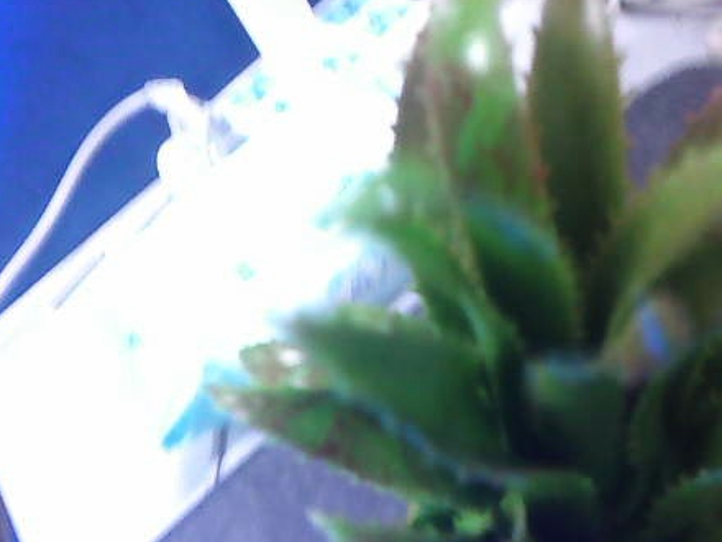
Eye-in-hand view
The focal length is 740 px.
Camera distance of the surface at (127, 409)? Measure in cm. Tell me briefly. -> The surface at (127, 409) is at a depth of 40.8 cm.
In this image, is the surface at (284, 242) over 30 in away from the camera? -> Nope.
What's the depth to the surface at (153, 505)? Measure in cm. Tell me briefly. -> The surface at (153, 505) has a depth from the camera of 36.2 cm.
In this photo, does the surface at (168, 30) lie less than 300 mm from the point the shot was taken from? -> Nope.
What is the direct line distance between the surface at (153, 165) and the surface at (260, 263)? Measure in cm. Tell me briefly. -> Measured point to point, the surface at (153, 165) and the surface at (260, 263) are 21.0 cm apart.
